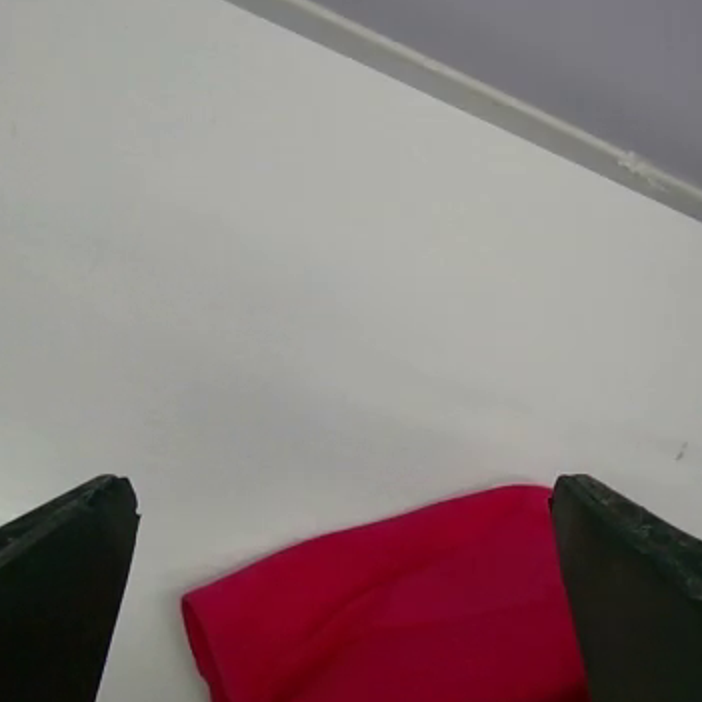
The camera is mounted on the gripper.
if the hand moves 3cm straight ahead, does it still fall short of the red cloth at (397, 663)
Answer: Yes.
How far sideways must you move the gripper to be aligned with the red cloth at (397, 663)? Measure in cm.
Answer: 1.7cm to the right.
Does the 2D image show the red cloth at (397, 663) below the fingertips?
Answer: Yes.
